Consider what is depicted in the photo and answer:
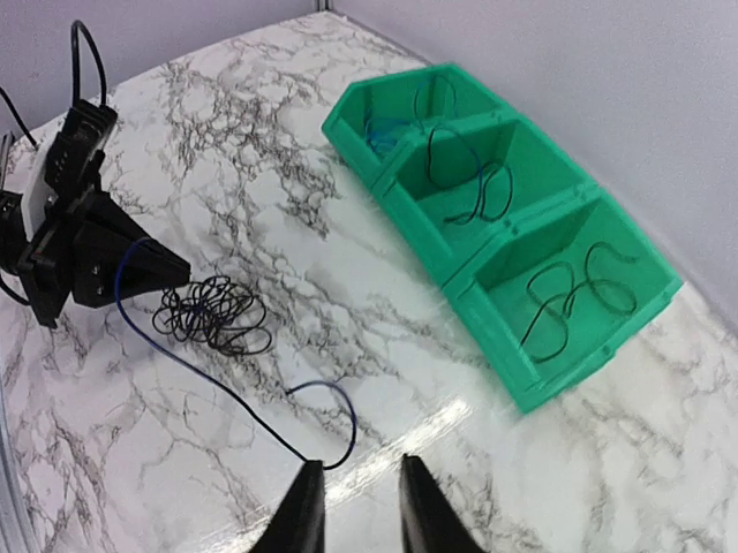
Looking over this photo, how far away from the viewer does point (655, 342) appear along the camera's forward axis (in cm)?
31.8

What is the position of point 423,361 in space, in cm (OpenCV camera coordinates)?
(5.2, 7.1, 31.6)

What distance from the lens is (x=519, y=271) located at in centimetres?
34.8

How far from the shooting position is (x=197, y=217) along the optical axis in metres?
0.399

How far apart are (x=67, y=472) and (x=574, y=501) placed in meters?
0.420

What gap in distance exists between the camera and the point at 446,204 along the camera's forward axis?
402mm

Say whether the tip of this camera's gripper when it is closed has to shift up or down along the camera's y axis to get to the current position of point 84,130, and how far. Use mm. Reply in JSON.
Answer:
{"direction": "up", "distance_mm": 123}

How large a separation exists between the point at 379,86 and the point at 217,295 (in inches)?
11.17

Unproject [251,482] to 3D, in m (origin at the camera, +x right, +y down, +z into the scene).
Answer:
(-0.080, 0.154, 0.260)

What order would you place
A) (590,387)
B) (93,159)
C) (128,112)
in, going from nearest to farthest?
(93,159) < (590,387) < (128,112)

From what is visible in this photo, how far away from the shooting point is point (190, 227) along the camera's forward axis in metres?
0.392

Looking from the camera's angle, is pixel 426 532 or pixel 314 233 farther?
pixel 314 233

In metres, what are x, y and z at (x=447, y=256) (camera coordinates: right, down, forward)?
(0.071, -0.014, 0.317)

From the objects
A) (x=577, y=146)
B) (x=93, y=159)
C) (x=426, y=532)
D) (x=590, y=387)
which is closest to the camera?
(x=426, y=532)

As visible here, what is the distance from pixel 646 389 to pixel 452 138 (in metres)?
0.301

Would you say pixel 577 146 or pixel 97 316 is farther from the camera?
pixel 577 146

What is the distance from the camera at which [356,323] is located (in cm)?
33.4

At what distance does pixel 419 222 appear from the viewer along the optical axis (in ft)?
1.109

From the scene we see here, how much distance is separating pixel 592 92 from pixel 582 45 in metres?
0.060

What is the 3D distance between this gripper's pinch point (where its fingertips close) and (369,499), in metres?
0.196

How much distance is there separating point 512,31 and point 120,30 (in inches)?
27.16

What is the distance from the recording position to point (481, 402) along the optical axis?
0.295m

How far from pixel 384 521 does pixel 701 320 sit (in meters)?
0.395

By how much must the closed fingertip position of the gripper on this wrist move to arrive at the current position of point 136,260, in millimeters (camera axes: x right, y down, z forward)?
(-142, -60, 131)

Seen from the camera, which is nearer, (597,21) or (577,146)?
(597,21)

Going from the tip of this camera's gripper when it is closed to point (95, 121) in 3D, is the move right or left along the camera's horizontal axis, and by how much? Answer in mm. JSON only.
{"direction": "left", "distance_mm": 136}

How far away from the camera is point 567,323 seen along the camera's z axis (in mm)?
330
